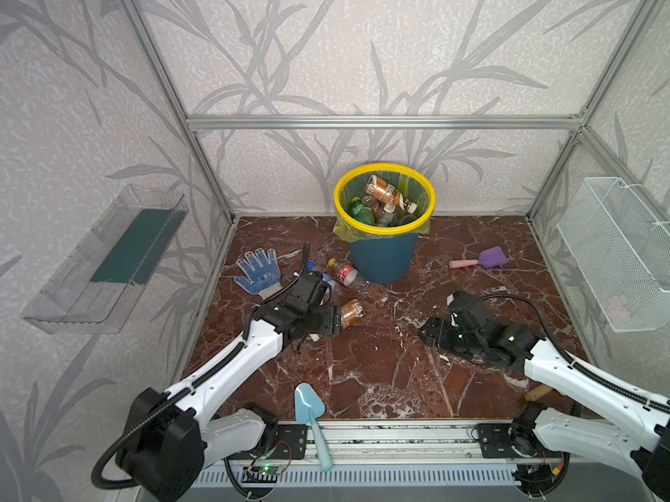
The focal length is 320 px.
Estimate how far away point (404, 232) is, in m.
0.803
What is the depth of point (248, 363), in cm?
50.3
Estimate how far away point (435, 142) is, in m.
1.059
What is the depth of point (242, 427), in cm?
57.6
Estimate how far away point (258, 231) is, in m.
1.197
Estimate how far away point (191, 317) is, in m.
1.019
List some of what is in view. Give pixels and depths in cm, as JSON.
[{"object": "small circuit board", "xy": [255, 474], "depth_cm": 73.5}, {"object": "purple pink toy scoop", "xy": [491, 257], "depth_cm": 110.3}]
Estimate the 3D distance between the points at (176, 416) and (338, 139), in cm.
86.4
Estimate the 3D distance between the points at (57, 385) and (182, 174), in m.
0.625
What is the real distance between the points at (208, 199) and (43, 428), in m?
0.758
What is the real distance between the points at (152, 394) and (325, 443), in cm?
45.6
